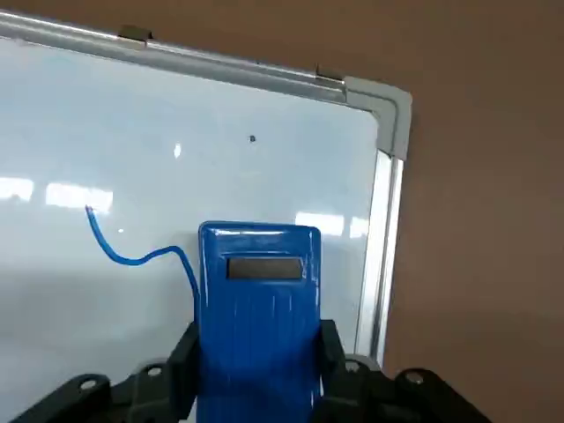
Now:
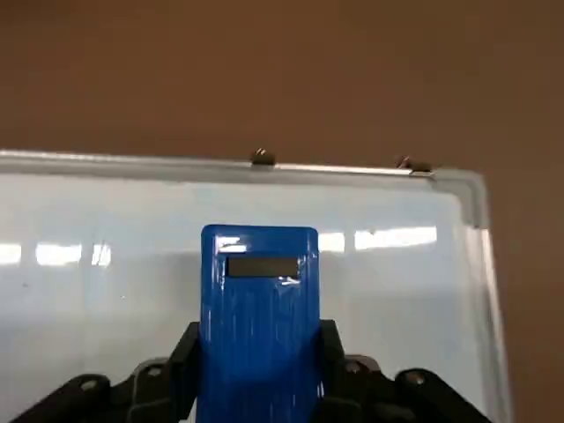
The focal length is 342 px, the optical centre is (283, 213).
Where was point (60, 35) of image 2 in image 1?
out of view
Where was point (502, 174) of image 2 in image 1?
[449, 108]
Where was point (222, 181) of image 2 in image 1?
[88, 53]
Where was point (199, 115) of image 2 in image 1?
out of view
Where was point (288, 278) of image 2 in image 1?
moved
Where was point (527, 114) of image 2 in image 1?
[501, 43]
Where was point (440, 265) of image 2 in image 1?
[335, 193]
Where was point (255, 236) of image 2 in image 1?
moved
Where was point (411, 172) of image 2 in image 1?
[317, 77]
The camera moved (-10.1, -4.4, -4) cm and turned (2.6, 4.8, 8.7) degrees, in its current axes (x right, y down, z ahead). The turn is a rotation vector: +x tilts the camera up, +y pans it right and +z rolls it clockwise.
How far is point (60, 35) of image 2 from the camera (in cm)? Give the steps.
Match in image 1: out of view, so can't triangulate
Depth ≈ 24.1 cm
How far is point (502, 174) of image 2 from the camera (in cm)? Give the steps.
Match in image 1: (449, 108)
Lens distortion: small
Corrected for the turn = (449, 108) rotated by (-2.6, -4.8, -8.7) degrees = (397, 107)
Disparity in x = 397 − 502 = -105 px
Pixels from centre = 397 − 283 = 114 px
Depth = (focal length × move right − pixels from centre × move ahead) ÷ disparity = (342 × (-10.1) − 114 × (-4)) ÷ (-105) = (-3454.2 − (-456)) ÷ (-105) = -2998.2 ÷ (-105) = 28.6 cm
